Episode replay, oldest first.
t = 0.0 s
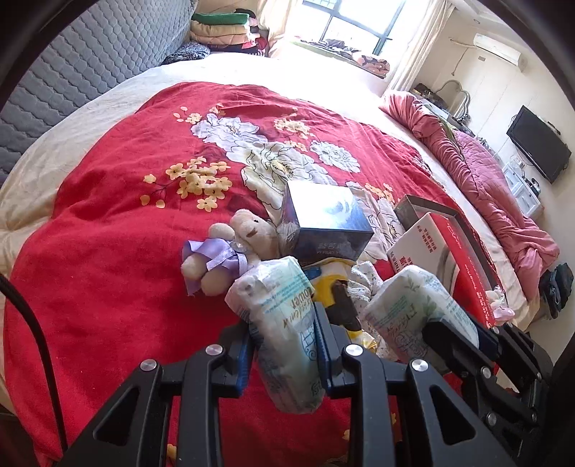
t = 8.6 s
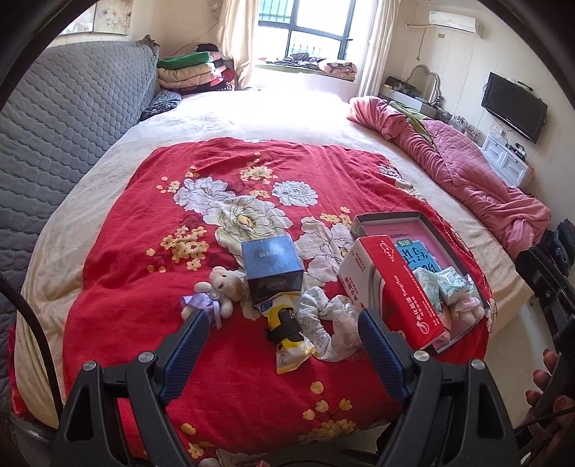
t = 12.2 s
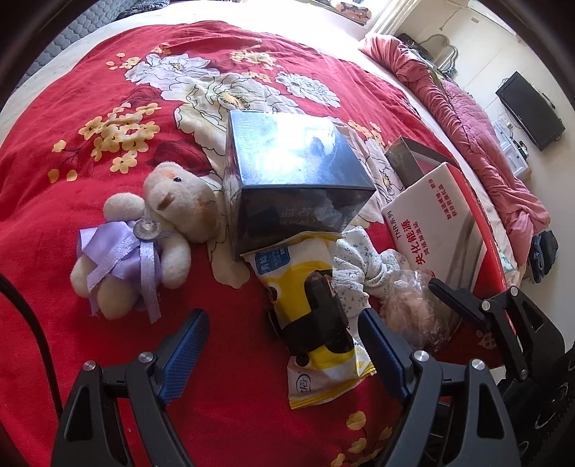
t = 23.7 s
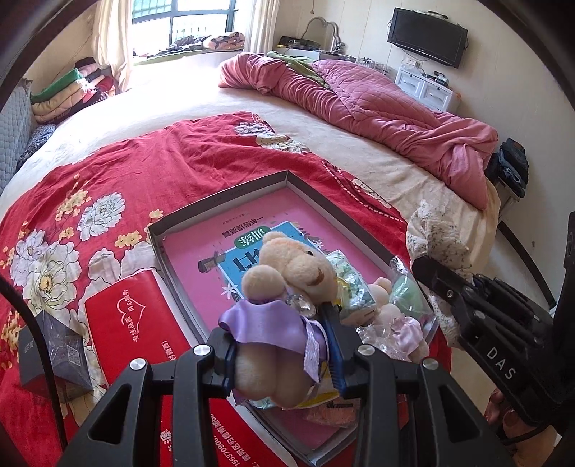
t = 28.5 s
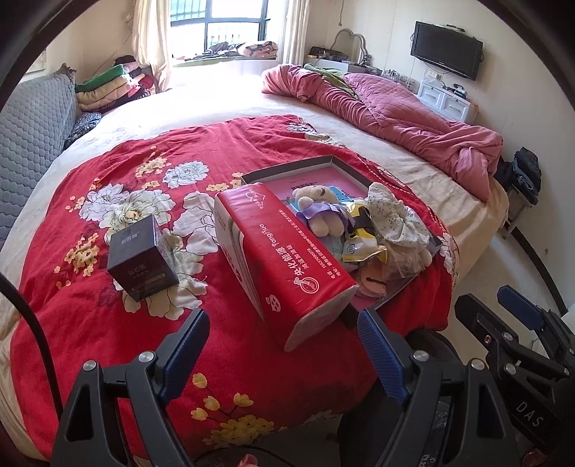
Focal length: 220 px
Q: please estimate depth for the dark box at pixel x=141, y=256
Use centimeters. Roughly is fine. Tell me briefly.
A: Around 22 cm.
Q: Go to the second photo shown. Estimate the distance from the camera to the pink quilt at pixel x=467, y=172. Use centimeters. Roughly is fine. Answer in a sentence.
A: I'd say 64 cm.
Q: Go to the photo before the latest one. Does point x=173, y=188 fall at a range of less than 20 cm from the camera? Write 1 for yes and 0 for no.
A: 0
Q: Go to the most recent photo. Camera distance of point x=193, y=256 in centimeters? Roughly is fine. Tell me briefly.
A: About 29 cm from the camera.
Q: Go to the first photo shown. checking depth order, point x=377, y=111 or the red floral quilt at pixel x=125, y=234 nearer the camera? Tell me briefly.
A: The red floral quilt at pixel x=125, y=234.
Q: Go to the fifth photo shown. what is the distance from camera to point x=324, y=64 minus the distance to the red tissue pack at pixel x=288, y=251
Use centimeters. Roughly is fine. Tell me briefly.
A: By about 193 cm.
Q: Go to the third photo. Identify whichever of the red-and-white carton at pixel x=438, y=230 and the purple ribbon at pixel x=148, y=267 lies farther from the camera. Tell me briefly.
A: The red-and-white carton, I'd say.
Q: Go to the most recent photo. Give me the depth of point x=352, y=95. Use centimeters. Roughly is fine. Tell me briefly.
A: Looks like 83 cm.
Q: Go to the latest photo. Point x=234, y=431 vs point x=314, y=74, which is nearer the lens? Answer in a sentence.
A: The nearer one is point x=234, y=431.
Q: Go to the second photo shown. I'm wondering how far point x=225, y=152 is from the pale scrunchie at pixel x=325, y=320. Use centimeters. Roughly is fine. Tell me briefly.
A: About 53 cm apart.
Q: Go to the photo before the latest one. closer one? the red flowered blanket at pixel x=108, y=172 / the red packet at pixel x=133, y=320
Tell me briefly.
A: Going with the red packet.
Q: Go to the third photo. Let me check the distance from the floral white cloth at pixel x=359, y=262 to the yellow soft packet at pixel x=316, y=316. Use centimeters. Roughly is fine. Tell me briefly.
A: ~7 cm
